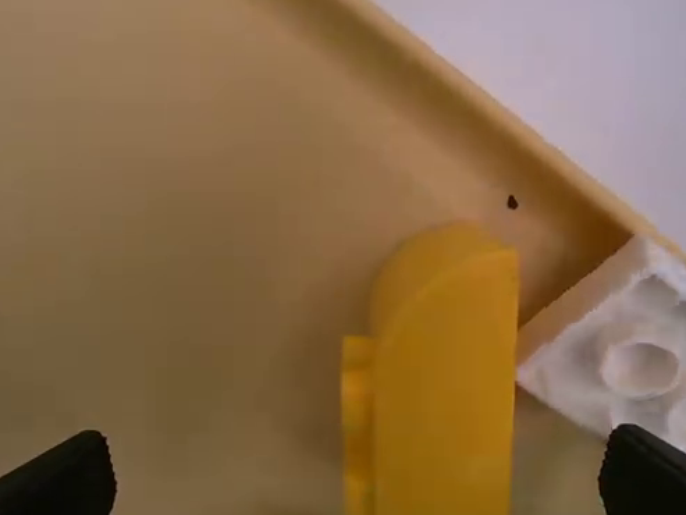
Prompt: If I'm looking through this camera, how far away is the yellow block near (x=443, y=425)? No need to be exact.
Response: Roughly 0.08 metres.

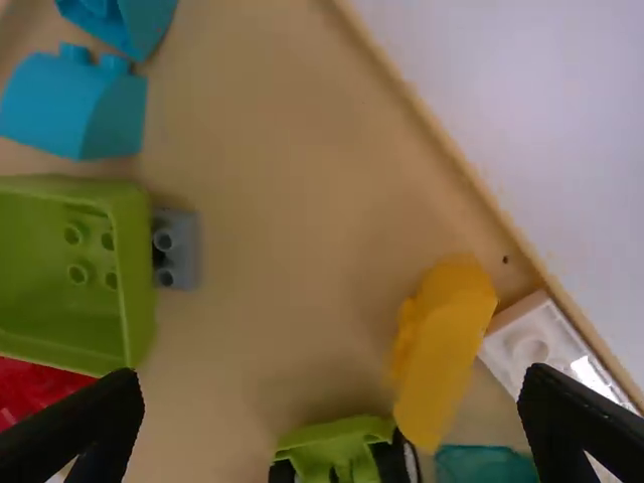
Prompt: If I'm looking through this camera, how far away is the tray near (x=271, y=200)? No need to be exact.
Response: Roughly 0.15 metres.

